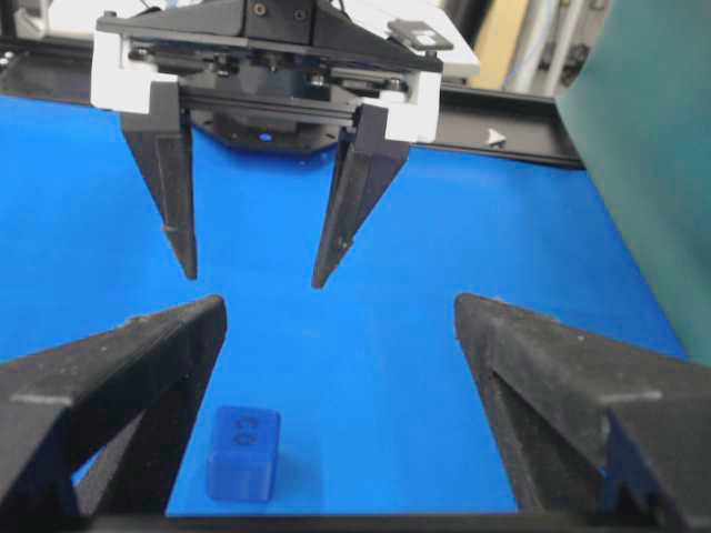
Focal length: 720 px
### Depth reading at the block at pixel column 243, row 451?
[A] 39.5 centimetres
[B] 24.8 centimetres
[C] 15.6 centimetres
[A] 39.5 centimetres

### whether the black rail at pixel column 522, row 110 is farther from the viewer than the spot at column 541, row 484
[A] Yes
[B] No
[A] Yes

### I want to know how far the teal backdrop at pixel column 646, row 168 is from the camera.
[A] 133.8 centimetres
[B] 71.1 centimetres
[B] 71.1 centimetres

